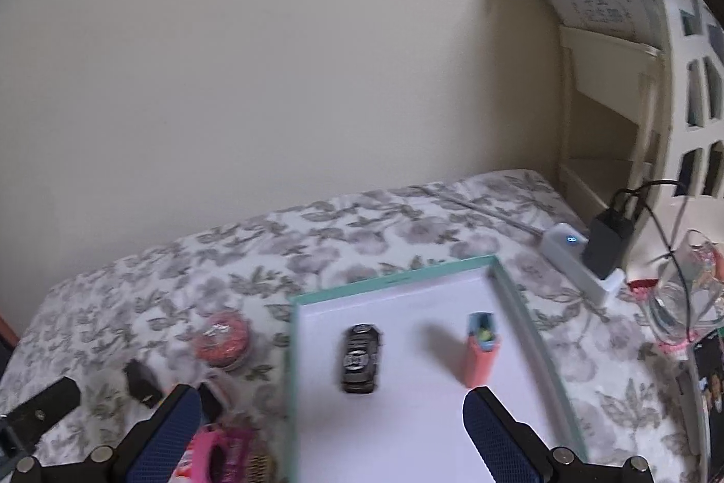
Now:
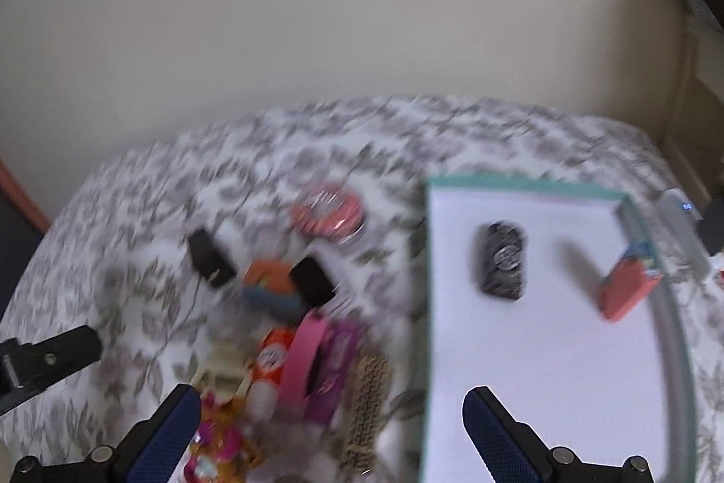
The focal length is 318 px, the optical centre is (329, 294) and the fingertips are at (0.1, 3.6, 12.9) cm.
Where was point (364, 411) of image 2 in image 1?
out of view
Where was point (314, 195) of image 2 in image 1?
[212, 326]
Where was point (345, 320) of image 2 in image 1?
[240, 427]
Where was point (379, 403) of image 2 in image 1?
out of view
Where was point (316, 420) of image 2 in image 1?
out of view
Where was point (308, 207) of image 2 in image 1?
[208, 337]
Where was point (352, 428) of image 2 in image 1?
out of view
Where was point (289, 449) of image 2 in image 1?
out of view
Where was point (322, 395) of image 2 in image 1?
out of view
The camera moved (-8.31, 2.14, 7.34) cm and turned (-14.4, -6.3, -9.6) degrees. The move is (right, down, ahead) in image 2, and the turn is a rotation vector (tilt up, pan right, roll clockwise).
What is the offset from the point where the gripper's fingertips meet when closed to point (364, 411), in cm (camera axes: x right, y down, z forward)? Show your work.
In image 1: out of view, so can't triangulate
Depth ≈ 19.8 cm
Right of the camera ≈ 2.3 cm
Down from the camera ≈ 7.7 cm
Offset = (right, down, depth) - fingertips = (2.3, 7.7, 19.8) - (0.1, 3.6, 12.9) = (2.2, 4.1, 6.9) cm
Between the fingers? no
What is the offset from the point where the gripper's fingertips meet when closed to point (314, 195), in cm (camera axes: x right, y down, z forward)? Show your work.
In image 1: (212, 326)
Lens distortion: too large to triangulate
Depth ≈ 29.6 cm
Right of the camera ≈ -1.4 cm
Down from the camera ≈ -9.6 cm
Offset = (right, down, depth) - fingertips = (-1.4, -9.6, 29.6) - (0.1, 3.6, 12.9) = (-1.5, -13.2, 16.7) cm
Between the fingers? no
